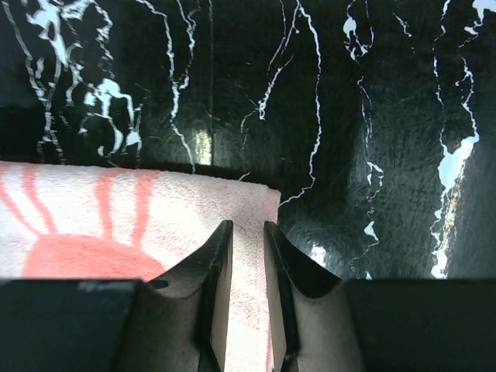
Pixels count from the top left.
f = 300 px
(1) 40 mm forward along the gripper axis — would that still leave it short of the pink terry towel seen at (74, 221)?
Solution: no
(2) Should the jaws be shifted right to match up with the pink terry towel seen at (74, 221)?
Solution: no
